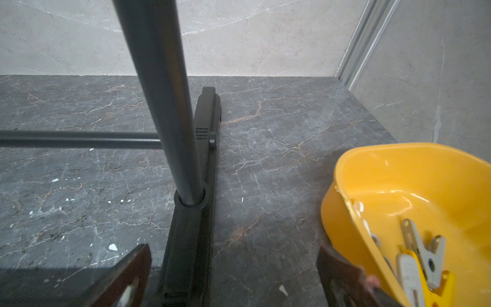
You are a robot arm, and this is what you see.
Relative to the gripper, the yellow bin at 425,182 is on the right.
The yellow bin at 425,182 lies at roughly nineteen centimetres from the camera.
